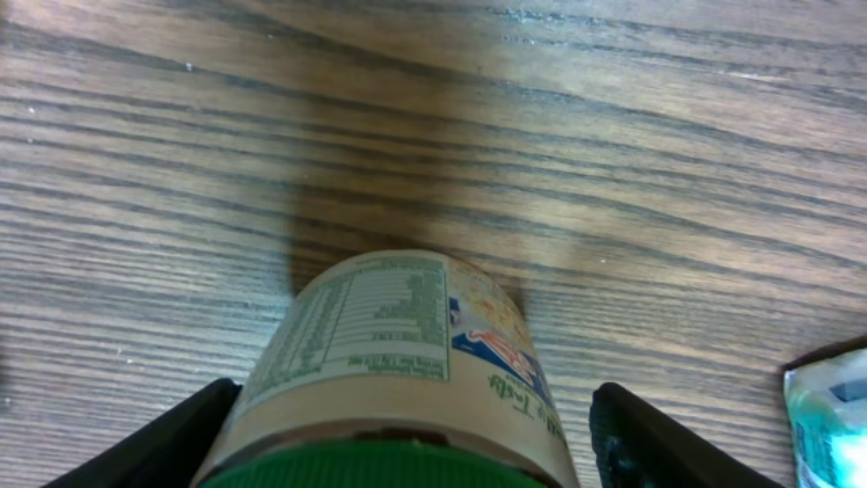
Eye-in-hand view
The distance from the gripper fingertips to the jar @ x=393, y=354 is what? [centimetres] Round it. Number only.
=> 3
